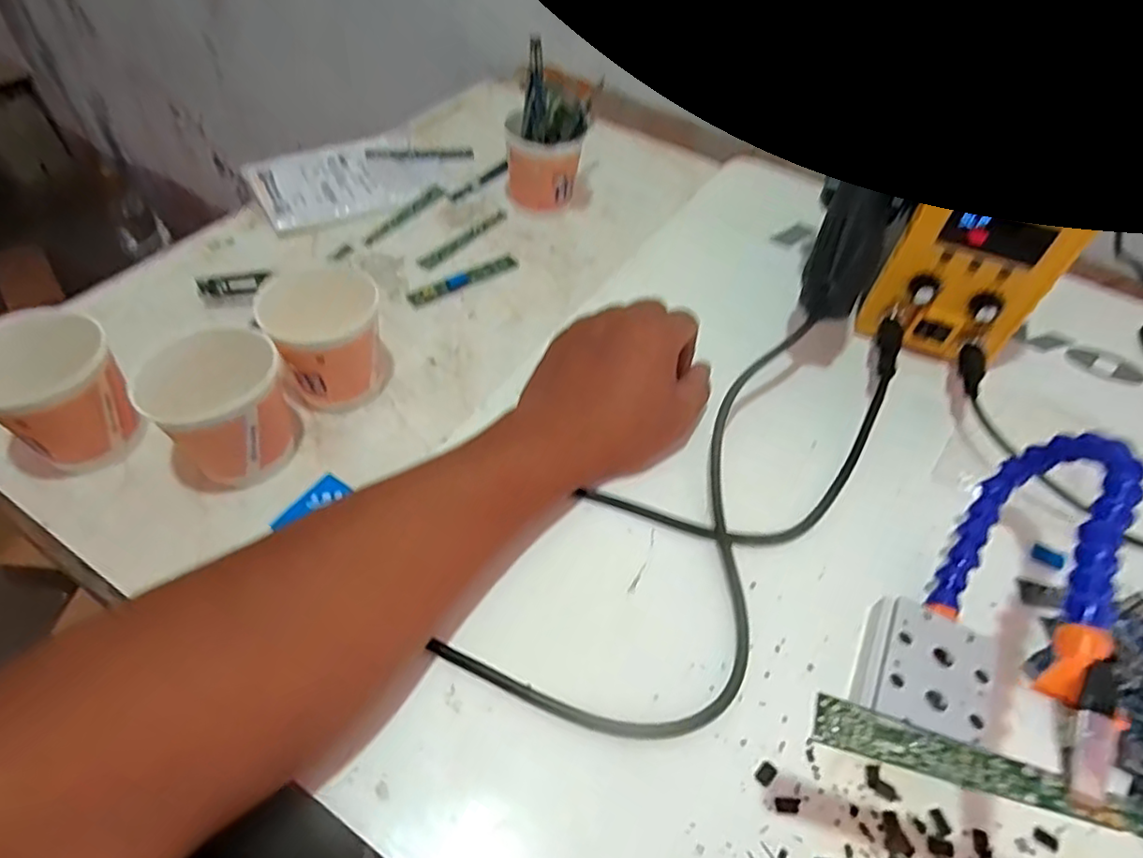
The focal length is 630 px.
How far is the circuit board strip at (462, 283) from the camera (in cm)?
49.9
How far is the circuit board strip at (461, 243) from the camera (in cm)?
53.6
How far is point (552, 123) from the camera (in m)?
0.501
